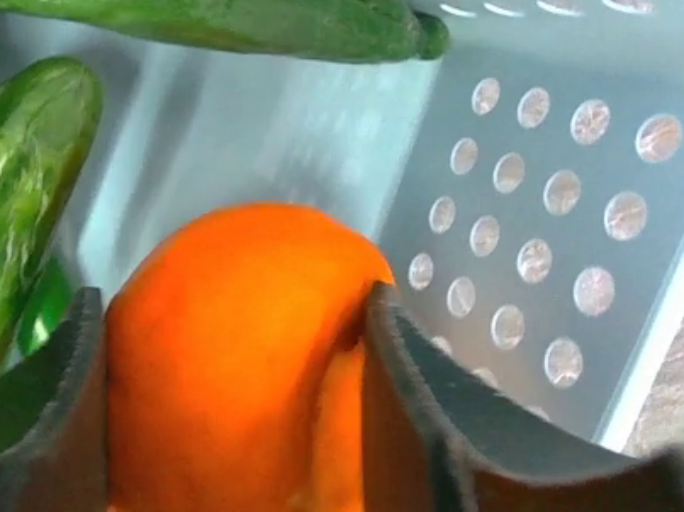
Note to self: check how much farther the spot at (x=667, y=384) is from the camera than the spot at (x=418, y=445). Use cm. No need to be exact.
20
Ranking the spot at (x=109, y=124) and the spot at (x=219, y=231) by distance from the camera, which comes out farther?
spot at (x=109, y=124)
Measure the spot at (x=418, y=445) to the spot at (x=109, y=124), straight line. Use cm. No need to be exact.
11
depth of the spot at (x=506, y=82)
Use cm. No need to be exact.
17
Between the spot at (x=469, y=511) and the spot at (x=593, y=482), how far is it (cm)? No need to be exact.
2
